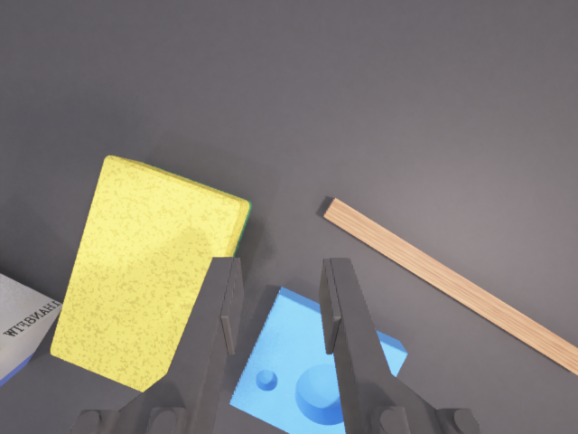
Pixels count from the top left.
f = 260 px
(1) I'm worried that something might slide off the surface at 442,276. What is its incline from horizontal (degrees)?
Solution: ~0 deg
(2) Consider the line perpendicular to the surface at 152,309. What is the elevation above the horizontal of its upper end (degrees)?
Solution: ~90 deg
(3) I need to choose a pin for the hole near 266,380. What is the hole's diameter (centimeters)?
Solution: ~1.3 centimeters
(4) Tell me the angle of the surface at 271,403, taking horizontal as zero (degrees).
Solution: ~0 deg
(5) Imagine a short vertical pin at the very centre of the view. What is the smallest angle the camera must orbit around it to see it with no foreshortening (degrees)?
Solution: ~84 deg
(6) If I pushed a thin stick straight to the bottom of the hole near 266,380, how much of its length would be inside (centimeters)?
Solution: ~0.6 centimeters
